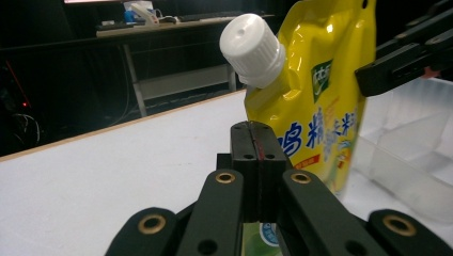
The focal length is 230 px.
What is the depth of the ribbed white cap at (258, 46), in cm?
10.6
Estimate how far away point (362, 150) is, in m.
0.276
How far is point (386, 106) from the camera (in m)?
0.358
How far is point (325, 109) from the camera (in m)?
0.161
